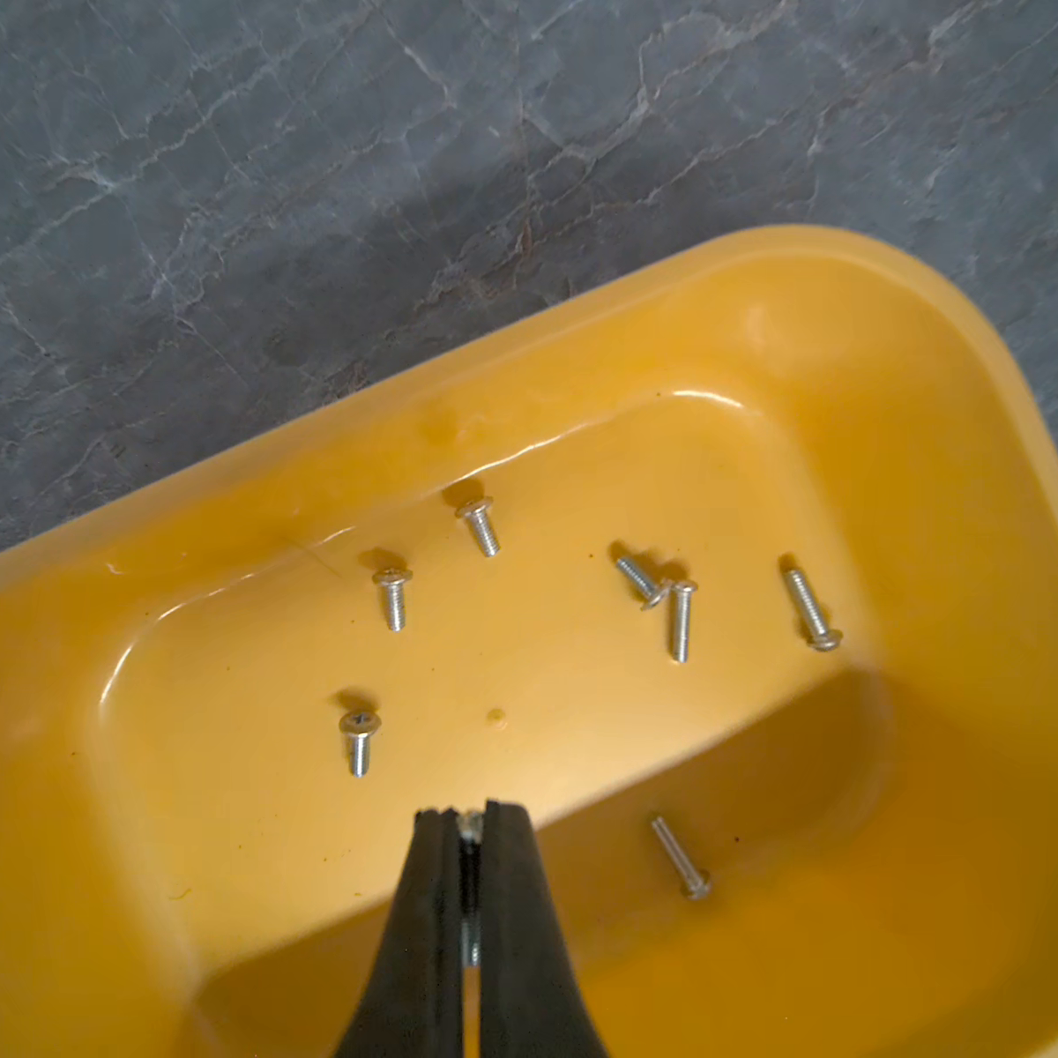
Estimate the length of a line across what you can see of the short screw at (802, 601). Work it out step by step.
Actual size: about 2.5 cm
Opposite edges: (785, 574), (832, 649)
Size in pixels = sqrt((832 - 785)^2 + (649 - 574)^2) = 89 px
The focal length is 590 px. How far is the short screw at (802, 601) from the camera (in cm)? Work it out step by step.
Depth = focal length * actual size / size in pixels = 590 * 2.5 / 89 = 16.6 cm
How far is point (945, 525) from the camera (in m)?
0.147
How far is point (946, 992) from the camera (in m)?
0.131
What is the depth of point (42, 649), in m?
0.132
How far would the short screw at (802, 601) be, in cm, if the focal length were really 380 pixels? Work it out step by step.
Depth = focal length * actual size / size in pixels = 380 * 2.5 / 89 = 10.7 cm
